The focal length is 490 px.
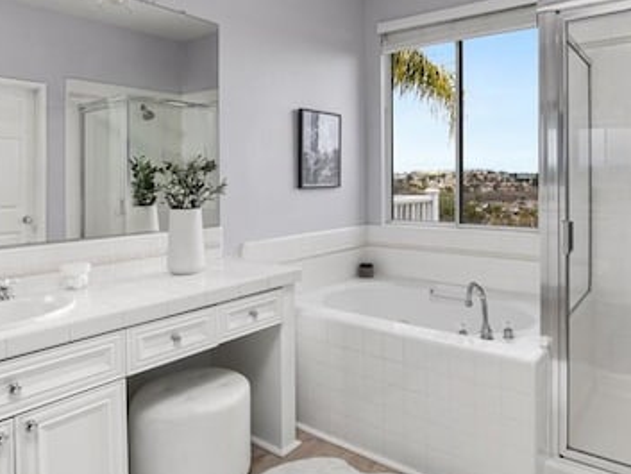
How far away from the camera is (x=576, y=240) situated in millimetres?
1962

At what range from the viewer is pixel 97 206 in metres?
2.16

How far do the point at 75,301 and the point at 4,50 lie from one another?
0.93 m

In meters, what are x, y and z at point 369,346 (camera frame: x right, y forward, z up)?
(0.26, 2.26, -0.48)

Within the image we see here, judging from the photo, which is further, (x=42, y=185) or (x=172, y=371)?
(x=172, y=371)

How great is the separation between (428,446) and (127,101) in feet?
6.39

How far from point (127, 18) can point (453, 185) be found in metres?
2.10

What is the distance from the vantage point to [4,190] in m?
1.92

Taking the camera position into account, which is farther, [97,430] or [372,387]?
[372,387]

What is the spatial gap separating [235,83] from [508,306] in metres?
1.94

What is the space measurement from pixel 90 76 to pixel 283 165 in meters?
1.13

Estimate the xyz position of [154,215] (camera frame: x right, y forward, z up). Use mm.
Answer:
(-706, 2360, 113)

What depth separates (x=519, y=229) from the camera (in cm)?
291

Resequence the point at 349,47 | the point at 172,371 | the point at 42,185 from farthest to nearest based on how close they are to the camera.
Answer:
the point at 349,47
the point at 172,371
the point at 42,185

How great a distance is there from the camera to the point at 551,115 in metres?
1.81

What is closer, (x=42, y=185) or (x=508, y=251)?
(x=42, y=185)

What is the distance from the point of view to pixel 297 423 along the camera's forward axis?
2.62 meters

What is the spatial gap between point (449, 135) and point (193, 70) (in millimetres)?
1672

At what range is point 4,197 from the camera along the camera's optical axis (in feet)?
6.31

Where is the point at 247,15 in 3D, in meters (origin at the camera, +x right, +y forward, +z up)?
(-0.36, 2.64, 1.21)

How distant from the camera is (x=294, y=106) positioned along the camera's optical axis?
9.70 feet

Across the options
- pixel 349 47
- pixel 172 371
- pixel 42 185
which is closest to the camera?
pixel 42 185

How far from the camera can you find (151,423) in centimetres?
190
